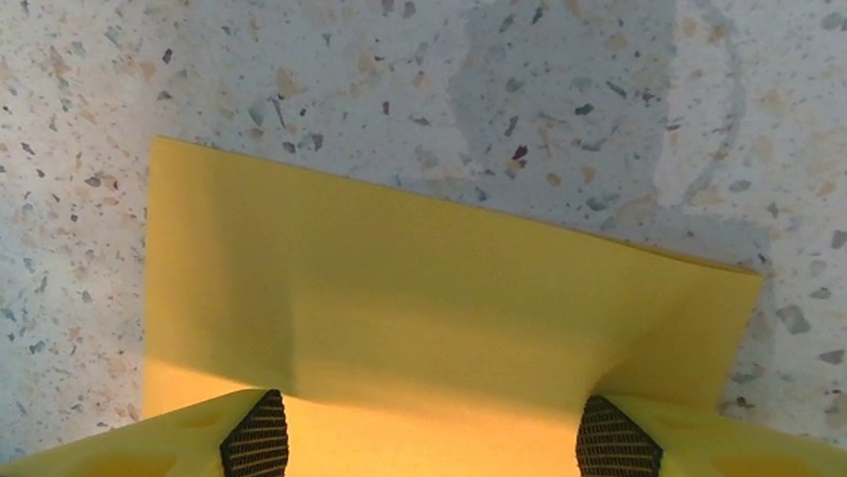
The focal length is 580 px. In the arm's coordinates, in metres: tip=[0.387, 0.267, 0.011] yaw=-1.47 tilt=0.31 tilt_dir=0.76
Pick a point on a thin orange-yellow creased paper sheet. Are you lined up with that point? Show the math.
Thin orange-yellow creased paper sheet: pixel (439, 338)
Where the gripper would land: (442, 407)
Gap right in the image ≈ -0.001 m
Gap up in the image ≈ 0.012 m
Image right, in the arm's axes = (cos(yaw), sin(yaw)) = (cos(-1.47), sin(-1.47)) = (0.101, -0.995)
Image up, in the arm's axes = (-sin(yaw), cos(yaw)) = (0.995, 0.101)
Move = gap right · image right + gap up · image up = -0.001 · (0.101, -0.995) + 0.012 · (0.995, 0.101) = (0.012, 0.002) m
Target = tip + move = (0.387, 0.267) + (0.012, 0.002) = (0.399, 0.269) m
Distance to move = √(0.012² + 0.002²) = 0.012 m
Lined up (within 0.02 m)? 0.012 < 0.02, so yes
